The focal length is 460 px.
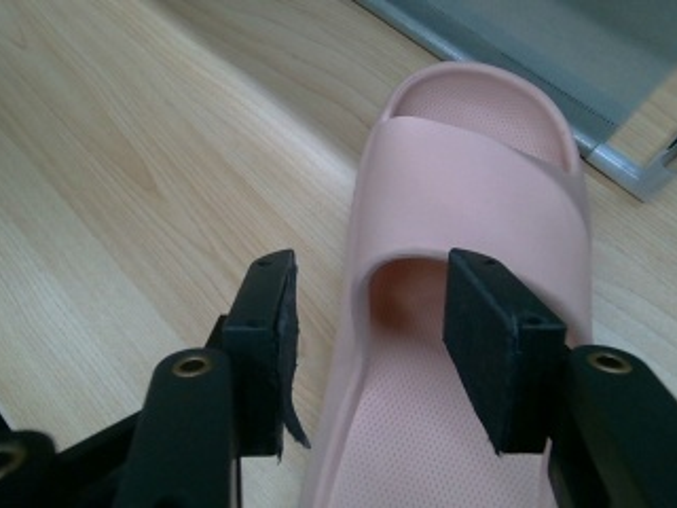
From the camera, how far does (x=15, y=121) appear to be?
0.863 ft

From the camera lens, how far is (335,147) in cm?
24.7

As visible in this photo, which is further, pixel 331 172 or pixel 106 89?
pixel 106 89

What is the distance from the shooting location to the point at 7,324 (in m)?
0.221

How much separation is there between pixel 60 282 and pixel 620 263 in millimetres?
273

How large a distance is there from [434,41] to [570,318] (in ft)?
0.609

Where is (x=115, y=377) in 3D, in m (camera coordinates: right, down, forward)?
(-0.103, 0.057, 0.210)

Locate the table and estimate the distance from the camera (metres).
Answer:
(79, 172), 0.249 metres

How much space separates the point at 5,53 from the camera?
0.281 meters

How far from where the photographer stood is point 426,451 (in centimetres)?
16.5

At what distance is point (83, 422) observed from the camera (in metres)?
0.204

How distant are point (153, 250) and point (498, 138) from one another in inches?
6.95

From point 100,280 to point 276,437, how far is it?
0.612ft

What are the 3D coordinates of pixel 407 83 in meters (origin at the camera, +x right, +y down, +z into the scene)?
(0.031, -0.078, 0.211)

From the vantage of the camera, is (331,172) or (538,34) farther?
(538,34)

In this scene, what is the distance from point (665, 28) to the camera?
261 millimetres

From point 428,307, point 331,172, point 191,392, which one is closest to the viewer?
point 191,392

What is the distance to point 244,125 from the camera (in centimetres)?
25.4
